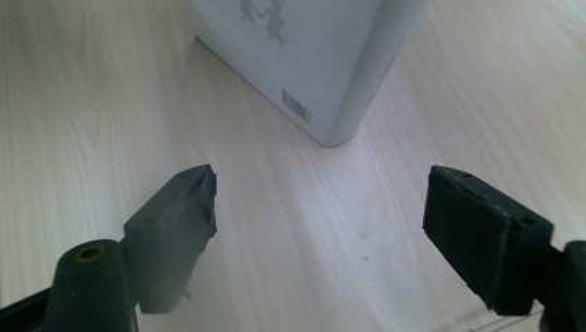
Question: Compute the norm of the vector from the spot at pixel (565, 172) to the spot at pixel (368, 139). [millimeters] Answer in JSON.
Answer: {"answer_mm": 155}

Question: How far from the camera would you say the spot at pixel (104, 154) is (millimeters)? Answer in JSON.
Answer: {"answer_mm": 222}

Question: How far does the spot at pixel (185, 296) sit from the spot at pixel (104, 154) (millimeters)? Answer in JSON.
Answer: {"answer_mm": 120}

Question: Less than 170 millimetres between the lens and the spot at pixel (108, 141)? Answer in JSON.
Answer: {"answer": false}

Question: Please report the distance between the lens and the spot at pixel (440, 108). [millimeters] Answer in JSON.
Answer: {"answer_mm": 242}

